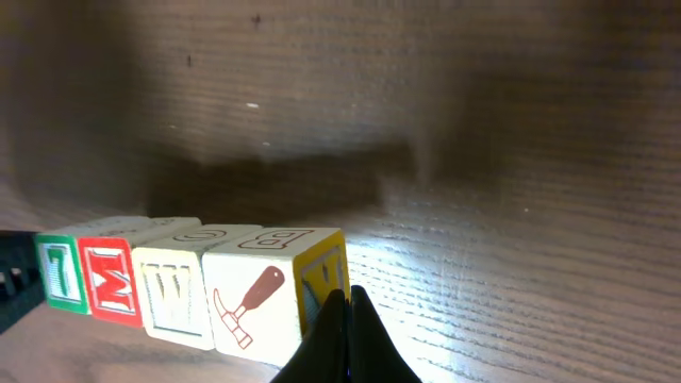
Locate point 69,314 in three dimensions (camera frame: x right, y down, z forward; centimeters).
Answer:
(-15.8, 7.4, 20.2)

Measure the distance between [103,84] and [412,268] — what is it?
0.564ft

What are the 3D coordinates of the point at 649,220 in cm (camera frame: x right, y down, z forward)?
(10.5, 1.0, 11.4)

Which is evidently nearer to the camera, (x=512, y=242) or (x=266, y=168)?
(x=512, y=242)

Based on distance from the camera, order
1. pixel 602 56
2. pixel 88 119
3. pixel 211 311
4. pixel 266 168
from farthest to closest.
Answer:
pixel 88 119, pixel 266 168, pixel 602 56, pixel 211 311

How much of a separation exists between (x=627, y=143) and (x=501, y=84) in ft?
0.146

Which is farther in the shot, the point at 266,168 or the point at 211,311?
the point at 266,168

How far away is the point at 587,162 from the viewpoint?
117mm

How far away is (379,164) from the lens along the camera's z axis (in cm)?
13.8

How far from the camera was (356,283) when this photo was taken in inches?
5.80

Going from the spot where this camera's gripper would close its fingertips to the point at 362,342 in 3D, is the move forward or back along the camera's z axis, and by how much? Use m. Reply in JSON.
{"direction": "back", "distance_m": 0.031}

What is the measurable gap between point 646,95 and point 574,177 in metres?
0.032

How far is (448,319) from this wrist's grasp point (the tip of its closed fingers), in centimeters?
6.5

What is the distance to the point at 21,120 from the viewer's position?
18.9 centimetres

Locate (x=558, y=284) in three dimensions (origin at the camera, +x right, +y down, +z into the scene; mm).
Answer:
(81, 35, 125)

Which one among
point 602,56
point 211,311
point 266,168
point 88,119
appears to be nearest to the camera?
point 211,311

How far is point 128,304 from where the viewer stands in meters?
0.109

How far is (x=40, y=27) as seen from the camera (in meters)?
0.176

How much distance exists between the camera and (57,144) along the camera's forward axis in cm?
18.4

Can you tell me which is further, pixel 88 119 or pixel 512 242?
pixel 88 119

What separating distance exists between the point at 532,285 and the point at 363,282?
65mm

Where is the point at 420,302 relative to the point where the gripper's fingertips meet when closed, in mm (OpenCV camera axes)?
(34, 11, 46)

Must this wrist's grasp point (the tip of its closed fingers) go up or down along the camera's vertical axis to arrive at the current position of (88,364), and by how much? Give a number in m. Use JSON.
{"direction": "down", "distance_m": 0.069}

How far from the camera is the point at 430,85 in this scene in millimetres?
128

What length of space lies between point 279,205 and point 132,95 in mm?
92

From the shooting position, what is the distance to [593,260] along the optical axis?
0.396ft
